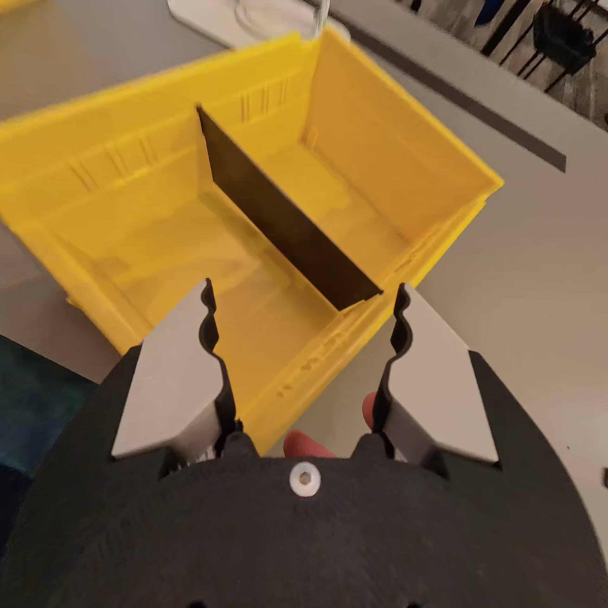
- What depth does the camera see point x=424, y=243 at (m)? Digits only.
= 0.238
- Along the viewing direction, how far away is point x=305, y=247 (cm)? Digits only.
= 21.2
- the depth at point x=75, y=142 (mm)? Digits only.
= 154
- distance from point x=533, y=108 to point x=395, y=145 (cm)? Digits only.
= 44.2
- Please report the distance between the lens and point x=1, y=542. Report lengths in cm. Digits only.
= 21.4
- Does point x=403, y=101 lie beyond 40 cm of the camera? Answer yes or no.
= No.
